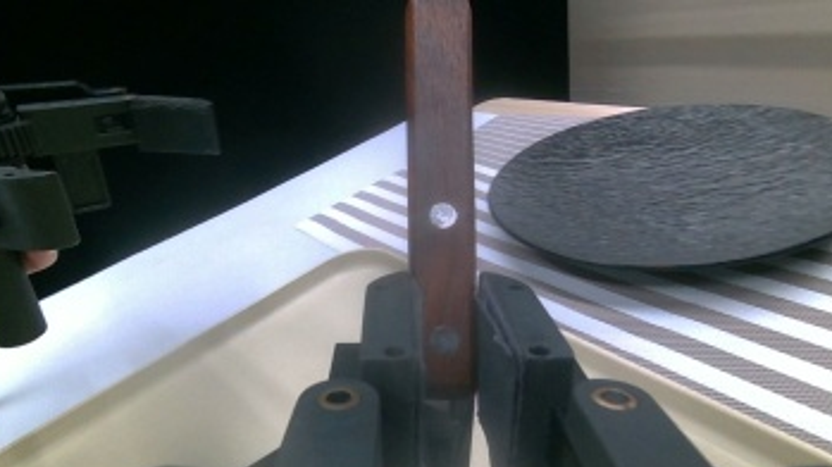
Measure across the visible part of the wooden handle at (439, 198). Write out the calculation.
Physical size ~ 1.1 cm
Endpoints: (408, 199), (472, 198)
Size in pixels = sqrt((472 - 408)**2 + (199 - 198)**2) = 64 px
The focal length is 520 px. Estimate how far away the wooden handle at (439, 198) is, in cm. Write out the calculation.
Distance from the camera = focal length * physical size / size in pixels = 520 * 1.1 / 64 = 8.9 cm
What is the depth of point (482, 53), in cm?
109.6
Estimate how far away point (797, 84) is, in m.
1.20
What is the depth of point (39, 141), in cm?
21.1
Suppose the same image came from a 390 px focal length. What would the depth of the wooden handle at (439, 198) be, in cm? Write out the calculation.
Distance from the camera = focal length * physical size / size in pixels = 390 * 1.1 / 64 = 6.7 cm
